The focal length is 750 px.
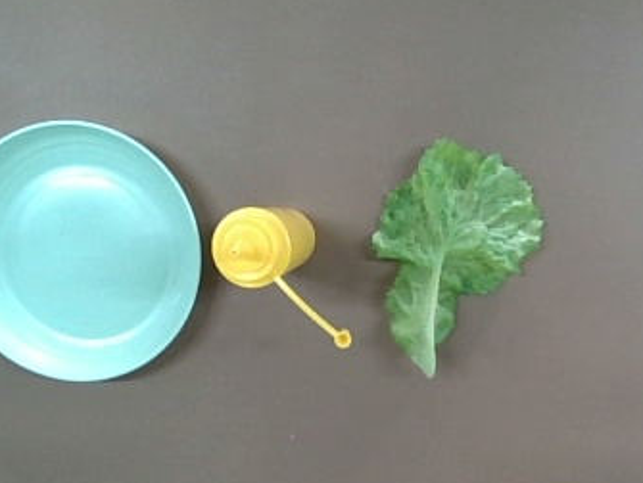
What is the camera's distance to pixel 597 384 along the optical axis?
56.6cm

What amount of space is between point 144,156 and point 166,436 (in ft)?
0.740

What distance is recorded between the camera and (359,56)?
0.573 m

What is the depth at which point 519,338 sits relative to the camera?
572 mm

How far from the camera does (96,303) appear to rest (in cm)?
59.9

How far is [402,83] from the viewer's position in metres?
0.571

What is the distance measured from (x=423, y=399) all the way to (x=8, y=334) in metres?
0.331

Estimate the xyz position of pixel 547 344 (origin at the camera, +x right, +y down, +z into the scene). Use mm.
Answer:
(178, 81, 569)

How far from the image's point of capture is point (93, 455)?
61.3 centimetres

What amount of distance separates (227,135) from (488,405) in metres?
0.294

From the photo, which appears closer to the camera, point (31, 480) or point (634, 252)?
point (634, 252)

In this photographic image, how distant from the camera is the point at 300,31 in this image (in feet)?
1.891

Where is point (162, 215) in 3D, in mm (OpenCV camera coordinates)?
(-122, -19, 586)

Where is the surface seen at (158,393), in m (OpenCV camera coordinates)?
(-0.132, 0.125, 0.604)

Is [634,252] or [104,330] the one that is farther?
[104,330]

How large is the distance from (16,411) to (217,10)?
0.361 m

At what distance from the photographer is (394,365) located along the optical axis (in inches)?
22.96

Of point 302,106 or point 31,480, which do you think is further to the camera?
point 31,480

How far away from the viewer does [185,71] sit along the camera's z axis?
1.927 feet

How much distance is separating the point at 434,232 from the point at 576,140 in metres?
0.129

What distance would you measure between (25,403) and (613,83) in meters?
0.530
